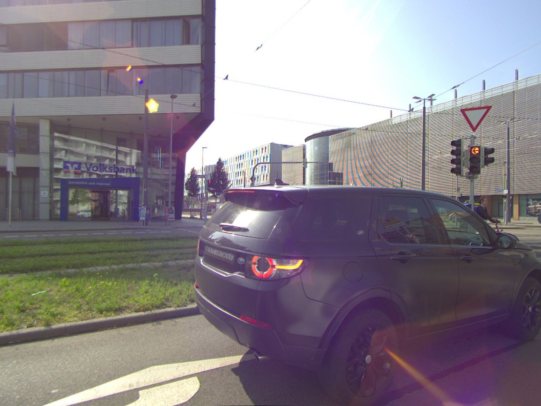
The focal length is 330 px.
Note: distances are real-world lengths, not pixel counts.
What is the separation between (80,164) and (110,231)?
1743 centimetres

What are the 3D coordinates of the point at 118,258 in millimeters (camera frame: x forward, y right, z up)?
(7914, -3678, -1286)

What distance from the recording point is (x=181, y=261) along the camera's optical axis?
7.48 m

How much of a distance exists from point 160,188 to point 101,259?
32.6m

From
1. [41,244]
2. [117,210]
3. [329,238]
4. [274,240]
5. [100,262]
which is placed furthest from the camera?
[117,210]

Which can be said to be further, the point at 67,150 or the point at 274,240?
the point at 67,150

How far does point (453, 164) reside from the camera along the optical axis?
10318mm

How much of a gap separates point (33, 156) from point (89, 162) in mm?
4422

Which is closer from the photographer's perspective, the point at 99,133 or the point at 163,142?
the point at 99,133

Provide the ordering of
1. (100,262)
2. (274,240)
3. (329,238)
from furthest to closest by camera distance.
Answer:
(100,262) > (329,238) > (274,240)

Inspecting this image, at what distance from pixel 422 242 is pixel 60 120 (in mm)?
33080

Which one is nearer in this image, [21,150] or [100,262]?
[100,262]

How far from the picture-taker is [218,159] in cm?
3751

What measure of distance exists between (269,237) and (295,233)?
193 millimetres

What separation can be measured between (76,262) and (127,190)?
28.9 meters

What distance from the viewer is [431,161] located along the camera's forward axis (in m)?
72.9

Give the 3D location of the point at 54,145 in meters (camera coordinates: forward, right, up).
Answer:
(32.22, -21.43, 5.47)

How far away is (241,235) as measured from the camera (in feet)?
8.45

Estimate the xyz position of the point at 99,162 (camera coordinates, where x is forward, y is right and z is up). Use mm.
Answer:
(31038, -16300, 3695)

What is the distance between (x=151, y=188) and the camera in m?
38.2

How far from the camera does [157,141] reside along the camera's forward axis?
36.2m

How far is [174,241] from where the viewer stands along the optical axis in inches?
455

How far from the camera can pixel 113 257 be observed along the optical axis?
787 cm
